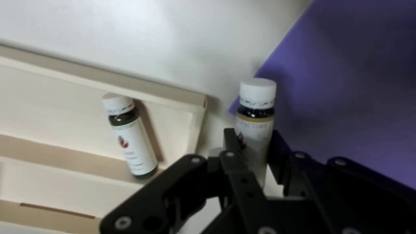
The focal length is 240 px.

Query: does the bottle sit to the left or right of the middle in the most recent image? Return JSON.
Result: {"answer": "left"}
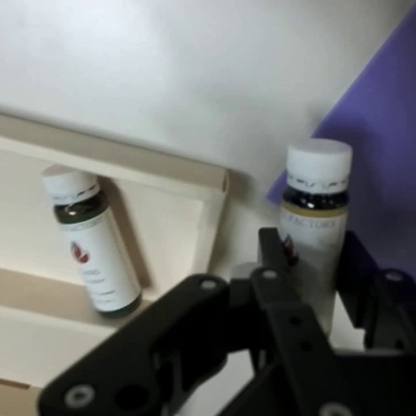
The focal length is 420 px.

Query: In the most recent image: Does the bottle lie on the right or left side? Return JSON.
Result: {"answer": "left"}
